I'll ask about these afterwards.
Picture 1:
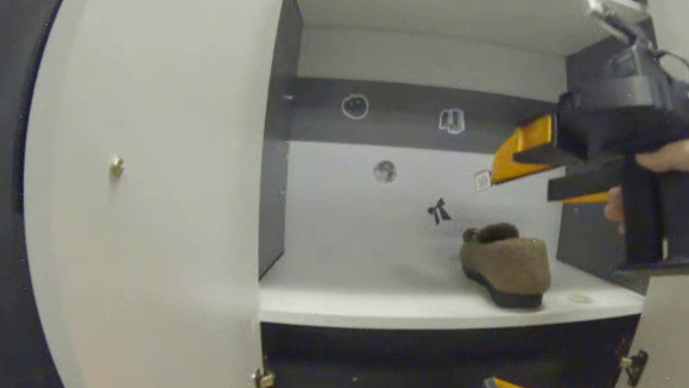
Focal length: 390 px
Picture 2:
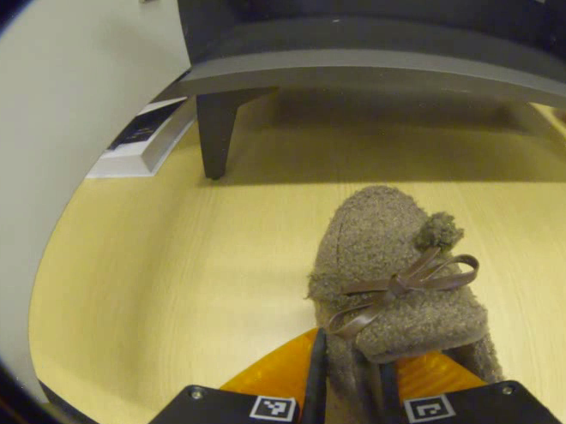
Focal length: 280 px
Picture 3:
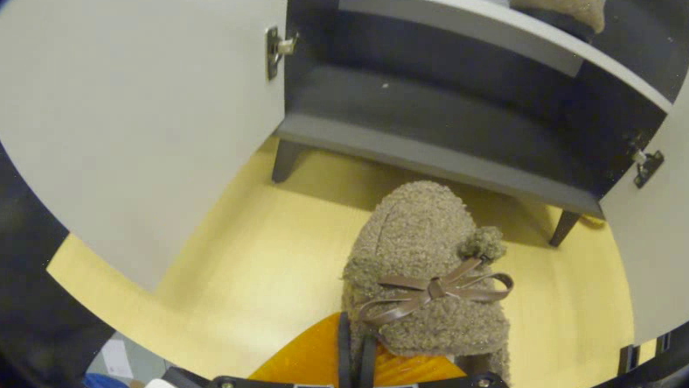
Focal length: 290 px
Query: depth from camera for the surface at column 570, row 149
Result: 27.9 centimeters
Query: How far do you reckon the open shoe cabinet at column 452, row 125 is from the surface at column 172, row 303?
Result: 36.3 centimeters
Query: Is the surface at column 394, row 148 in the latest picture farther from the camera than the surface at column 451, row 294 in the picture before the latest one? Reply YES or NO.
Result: YES
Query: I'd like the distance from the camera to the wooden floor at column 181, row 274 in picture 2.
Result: 20.1 centimeters
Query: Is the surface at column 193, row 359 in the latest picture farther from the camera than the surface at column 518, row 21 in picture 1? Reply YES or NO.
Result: NO
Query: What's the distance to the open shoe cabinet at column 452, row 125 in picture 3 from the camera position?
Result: 28.0 centimeters
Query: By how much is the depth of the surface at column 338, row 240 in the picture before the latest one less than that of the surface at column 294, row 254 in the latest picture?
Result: 15.2 centimeters
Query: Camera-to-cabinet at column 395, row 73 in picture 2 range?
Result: 13.3 centimeters
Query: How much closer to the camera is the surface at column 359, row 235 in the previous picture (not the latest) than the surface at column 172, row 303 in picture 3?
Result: 9.5 centimeters
